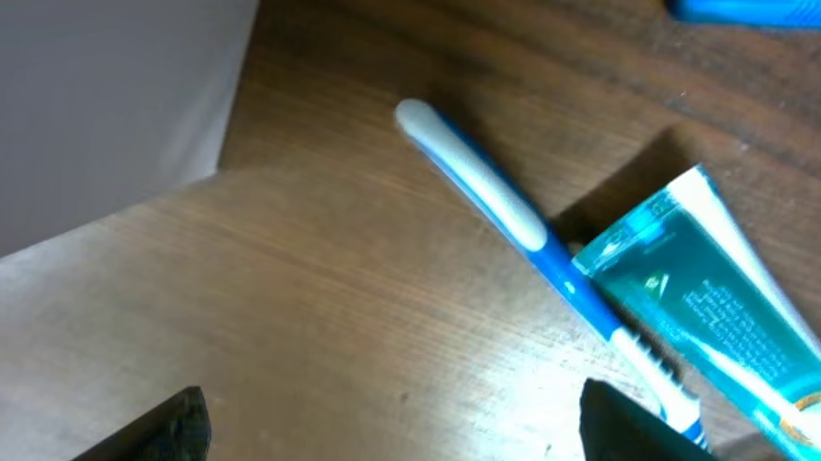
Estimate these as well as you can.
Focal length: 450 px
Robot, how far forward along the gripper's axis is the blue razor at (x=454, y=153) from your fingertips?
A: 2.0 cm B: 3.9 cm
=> B
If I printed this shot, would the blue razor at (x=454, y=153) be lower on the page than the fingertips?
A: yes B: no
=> B
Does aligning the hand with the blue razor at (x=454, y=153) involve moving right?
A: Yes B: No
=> A
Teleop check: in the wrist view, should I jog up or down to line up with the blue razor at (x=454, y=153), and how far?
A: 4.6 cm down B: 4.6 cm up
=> B
